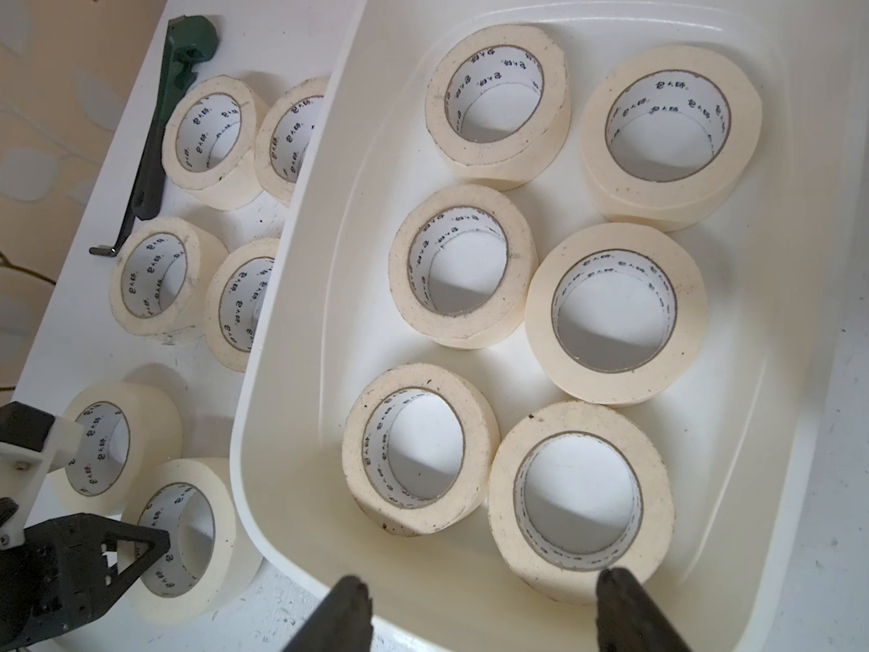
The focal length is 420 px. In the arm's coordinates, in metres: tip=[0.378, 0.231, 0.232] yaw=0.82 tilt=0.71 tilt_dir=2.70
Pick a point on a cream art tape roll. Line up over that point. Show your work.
Cream art tape roll: at (675, 112)
Spot straight below the gripper: (549, 504)
Offset right in the picture: about 0.104 m
Offset up in the picture: about 0.279 m
Picture right, in the arm's axes = (cos(yaw), sin(yaw)) = (cos(0.82), sin(0.82)) = (0.682, 0.731)
Picture up, in the arm's axes = (-sin(yaw), cos(yaw)) = (-0.731, 0.682)
Move = offset right * picture right + offset up * picture up = 0.104 * (0.682, 0.731) + 0.279 * (-0.731, 0.682) = (-0.133, 0.266) m
Target = tip + move = (0.378, 0.231) + (-0.133, 0.266) = (0.245, 0.497) m
Length of the move = sqrt((-0.133)^2 + 0.266^2) = 0.297 m
Lined up before the move (within 0.02 m)? 0.297 >= 0.02, so no
